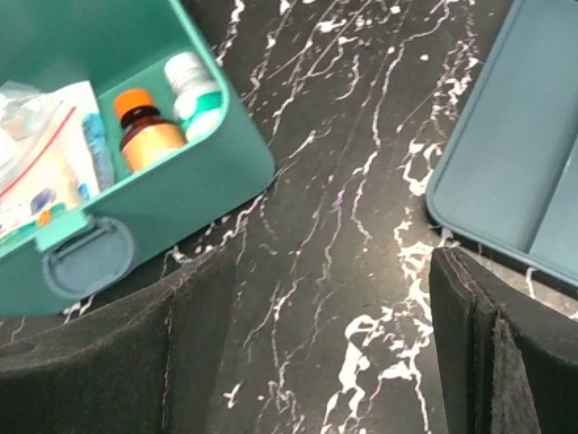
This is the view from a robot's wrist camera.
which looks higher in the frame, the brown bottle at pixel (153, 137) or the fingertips the brown bottle at pixel (153, 137)
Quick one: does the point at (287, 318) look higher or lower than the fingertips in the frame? lower
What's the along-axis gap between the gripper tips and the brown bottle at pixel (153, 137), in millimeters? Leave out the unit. 176
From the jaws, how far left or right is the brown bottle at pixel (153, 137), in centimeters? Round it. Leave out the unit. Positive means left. +13
